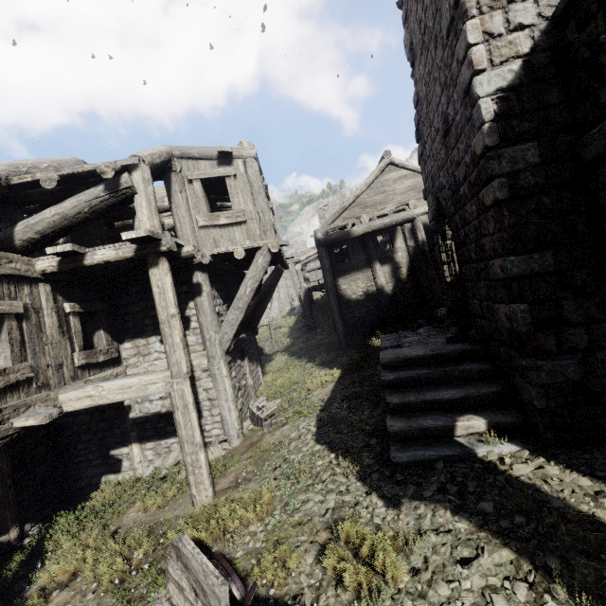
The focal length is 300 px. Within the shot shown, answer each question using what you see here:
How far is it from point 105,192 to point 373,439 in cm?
742

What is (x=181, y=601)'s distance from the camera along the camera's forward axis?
3.20 m

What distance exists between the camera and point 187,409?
19.9ft

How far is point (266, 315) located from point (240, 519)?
1100 inches

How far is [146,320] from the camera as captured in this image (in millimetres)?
8328

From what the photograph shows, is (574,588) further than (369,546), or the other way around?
(369,546)

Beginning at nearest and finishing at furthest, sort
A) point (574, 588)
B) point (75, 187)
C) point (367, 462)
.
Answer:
point (574, 588), point (367, 462), point (75, 187)

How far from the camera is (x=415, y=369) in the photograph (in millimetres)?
6965

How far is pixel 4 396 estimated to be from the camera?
200 inches

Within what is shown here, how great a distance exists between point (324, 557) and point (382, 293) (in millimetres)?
13152

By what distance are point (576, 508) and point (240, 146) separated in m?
9.96

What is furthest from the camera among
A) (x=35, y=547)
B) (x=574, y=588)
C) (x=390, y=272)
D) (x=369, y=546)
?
(x=390, y=272)

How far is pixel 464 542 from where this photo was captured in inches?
147

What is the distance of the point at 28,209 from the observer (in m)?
10.3

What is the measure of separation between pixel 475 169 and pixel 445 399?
14.4 feet

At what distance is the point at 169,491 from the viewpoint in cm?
656

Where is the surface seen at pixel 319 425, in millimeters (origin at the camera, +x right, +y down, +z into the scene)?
(426, 3152, 7789)

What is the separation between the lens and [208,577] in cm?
276

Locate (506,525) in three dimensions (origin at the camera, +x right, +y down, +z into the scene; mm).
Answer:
(2511, 2745, 3746)

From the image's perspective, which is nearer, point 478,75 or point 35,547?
point 478,75

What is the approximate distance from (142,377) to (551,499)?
6.84 metres

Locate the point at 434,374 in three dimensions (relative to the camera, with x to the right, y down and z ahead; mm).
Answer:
(2884, 1572, 6664)

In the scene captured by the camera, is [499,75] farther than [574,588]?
Yes
